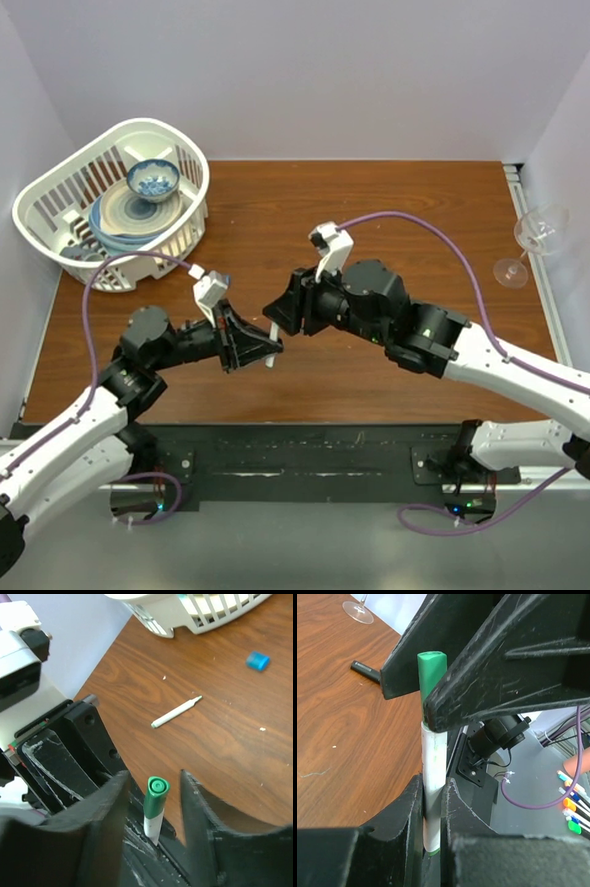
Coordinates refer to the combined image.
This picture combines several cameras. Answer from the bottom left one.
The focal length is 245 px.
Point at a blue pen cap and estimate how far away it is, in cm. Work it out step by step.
Location: (257, 660)
Edges: (247, 657), (268, 665)
Span in the image = √((268 - 247)² + (665 - 657)²) = 22 px
Actual span ≈ 3.7 cm
Distance = focal length × actual span / span in the image = 245 × 3.7 / 22 = 41.2 cm
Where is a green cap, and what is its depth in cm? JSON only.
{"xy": [155, 793], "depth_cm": 12.9}
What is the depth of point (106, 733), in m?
0.186
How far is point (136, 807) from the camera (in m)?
0.184
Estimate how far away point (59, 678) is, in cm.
64.5
